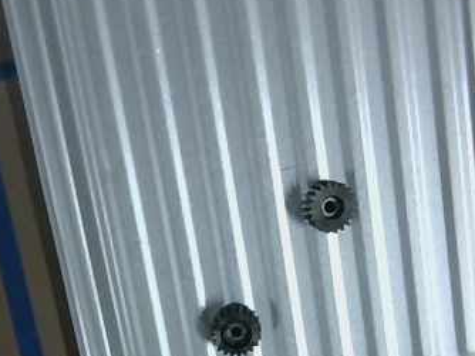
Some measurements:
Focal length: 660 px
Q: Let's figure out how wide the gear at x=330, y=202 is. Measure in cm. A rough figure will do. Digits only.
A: 2
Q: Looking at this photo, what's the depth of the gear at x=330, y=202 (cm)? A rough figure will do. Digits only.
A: 28
